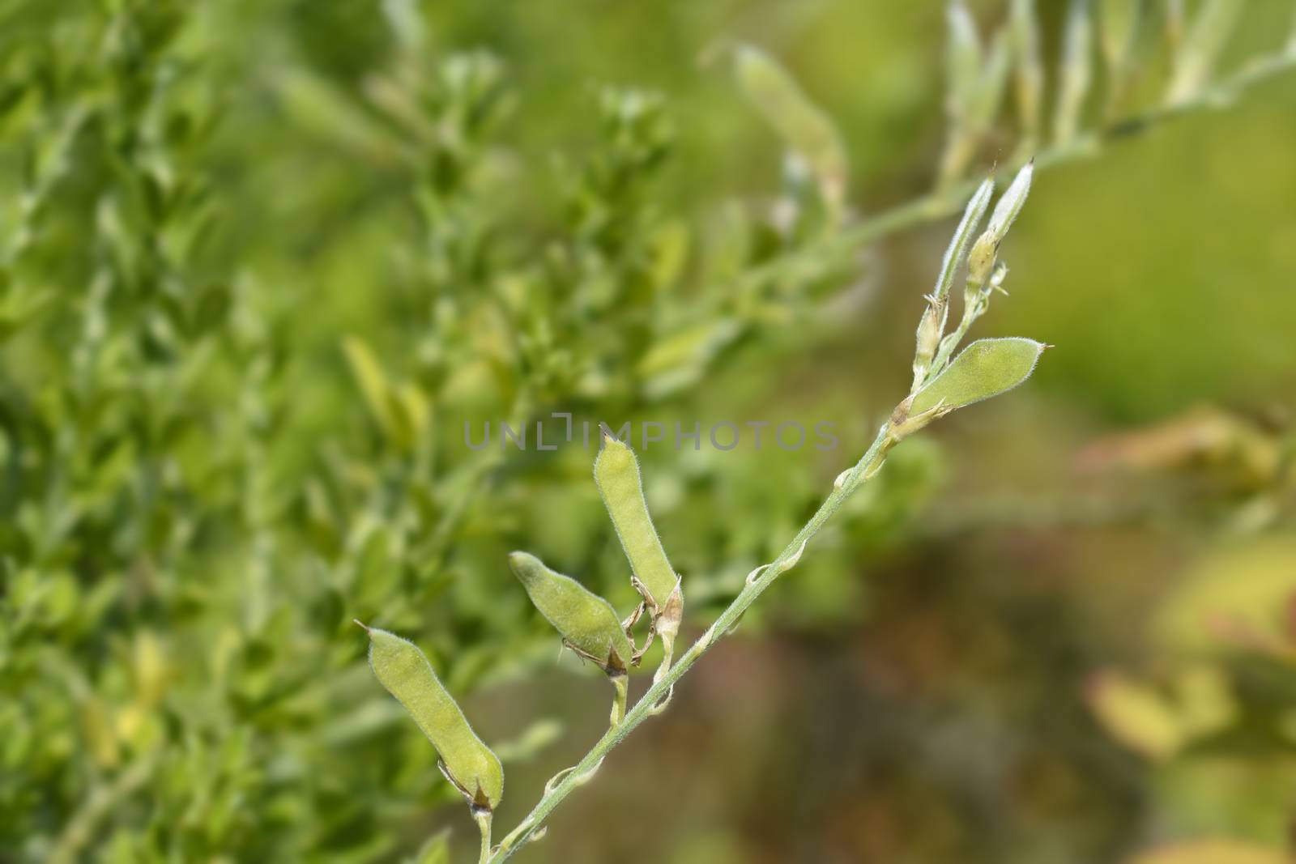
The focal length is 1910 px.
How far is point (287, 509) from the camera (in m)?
0.259
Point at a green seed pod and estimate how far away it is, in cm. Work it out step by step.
Pixel: (437, 718)
Opposite edges: (362, 624), (498, 803)
Size in pixels = sqrt((498 - 362)^2 + (803 - 624)^2) = 225 px
Actual size ≈ 2.2 cm
Depth = focal length * actual size / size in pixels = 1910 * 2.2 / 225 = 18.7 cm
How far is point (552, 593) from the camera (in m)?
0.185
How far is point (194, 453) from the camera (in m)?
0.245
